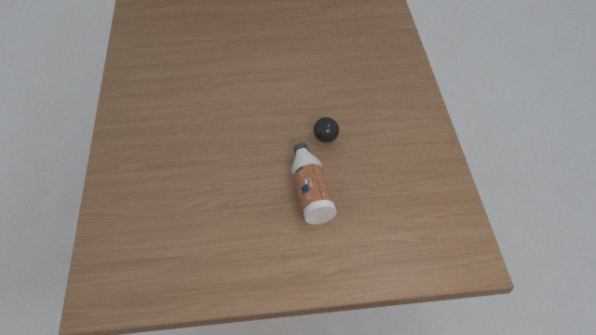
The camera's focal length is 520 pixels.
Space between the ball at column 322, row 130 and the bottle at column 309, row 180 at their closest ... 35 mm
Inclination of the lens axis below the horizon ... 54°
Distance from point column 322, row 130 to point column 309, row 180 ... 145 mm
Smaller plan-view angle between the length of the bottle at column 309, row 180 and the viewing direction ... 12°
